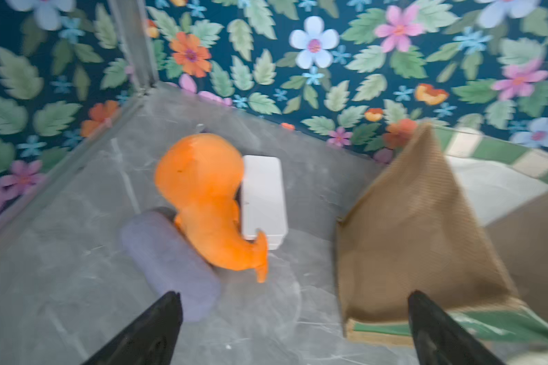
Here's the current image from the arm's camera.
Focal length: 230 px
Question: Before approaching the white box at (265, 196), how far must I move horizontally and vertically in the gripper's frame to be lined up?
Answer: 5.2cm left and 10.9cm down

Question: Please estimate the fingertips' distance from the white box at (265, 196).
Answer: 27.5cm

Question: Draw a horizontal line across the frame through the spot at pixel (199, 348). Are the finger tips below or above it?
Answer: above

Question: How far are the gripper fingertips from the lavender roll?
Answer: 25.7cm

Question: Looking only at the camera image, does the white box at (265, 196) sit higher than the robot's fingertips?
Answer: yes

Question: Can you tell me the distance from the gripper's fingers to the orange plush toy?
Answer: 25.6cm

